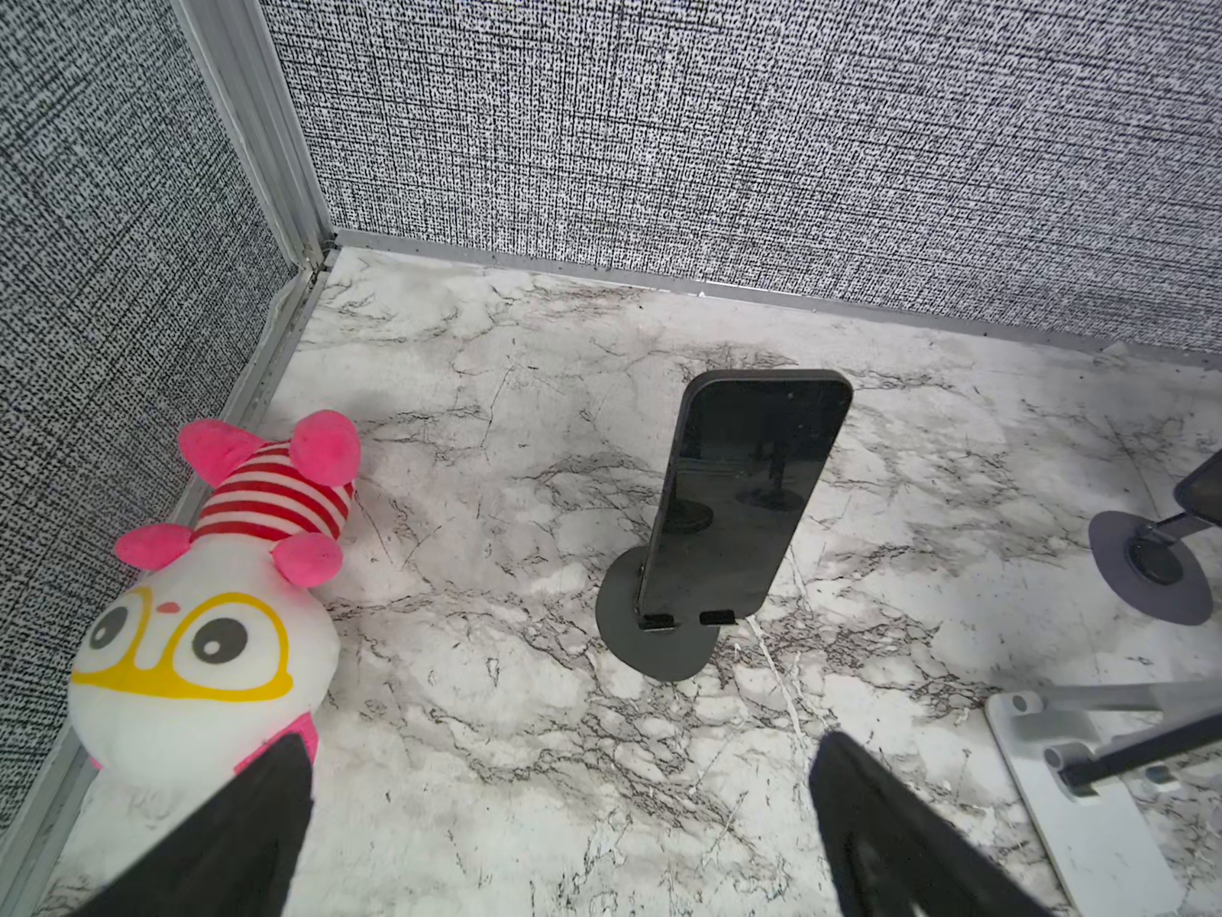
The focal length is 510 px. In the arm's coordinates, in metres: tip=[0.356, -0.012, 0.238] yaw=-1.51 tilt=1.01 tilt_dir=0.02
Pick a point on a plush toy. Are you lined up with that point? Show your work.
Plush toy: pixel (208, 657)
Going straight down, the gripper lands at: (525, 791)
Gap right in the image: about -0.152 m
Gap up in the image: about 0.049 m
Image right, in the arm's axes = (cos(yaw), sin(yaw)) = (cos(-1.51), sin(-1.51)) = (0.061, -0.998)
Image up, in the arm's axes = (-sin(yaw), cos(yaw)) = (0.998, 0.061)
Move = gap right * image right + gap up * image up = -0.152 * (0.061, -0.998) + 0.049 * (0.998, 0.061) = (0.040, 0.155) m
New position = tip + move = (0.356, -0.012) + (0.040, 0.155) = (0.396, 0.143) m
Distance to move = sqrt(0.040^2 + 0.155^2) = 0.160 m
Lined up (within 0.02 m)? 0.160 >= 0.02, so no
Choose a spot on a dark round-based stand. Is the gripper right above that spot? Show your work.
Dark round-based stand: pixel (667, 654)
Going straight down, the gripper lands at: (525, 791)
Gap right in the image: about 0.090 m
Gap up in the image: about 0.071 m
Image right, in the arm's axes = (cos(yaw), sin(yaw)) = (cos(-1.51), sin(-1.51)) = (0.061, -0.998)
Image up, in the arm's axes = (-sin(yaw), cos(yaw)) = (0.998, 0.061)
Move = gap right * image right + gap up * image up = 0.090 * (0.061, -0.998) + 0.071 * (0.998, 0.061) = (0.076, -0.085) m
New position = tip + move = (0.356, -0.012) + (0.076, -0.085) = (0.432, -0.097) m
Distance to move = sqrt(0.076^2 + (-0.085)^2) = 0.114 m
Lined up (within 0.02 m)? 0.114 >= 0.02, so no
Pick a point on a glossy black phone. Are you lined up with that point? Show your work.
Glossy black phone: pixel (758, 425)
Going straight down, the gripper lands at: (525, 791)
Gap right in the image: about 0.090 m
Gap up in the image: about 0.120 m
Image right, in the arm's axes = (cos(yaw), sin(yaw)) = (cos(-1.51), sin(-1.51)) = (0.061, -0.998)
Image up, in the arm's axes = (-sin(yaw), cos(yaw)) = (0.998, 0.061)
Move = gap right * image right + gap up * image up = 0.090 * (0.061, -0.998) + 0.120 * (0.998, 0.061) = (0.125, -0.083) m
New position = tip + move = (0.356, -0.012) + (0.125, -0.083) = (0.481, -0.095) m
Distance to move = sqrt(0.125^2 + (-0.083)^2) = 0.150 m
Lined up (within 0.02 m)? 0.150 >= 0.02, so no
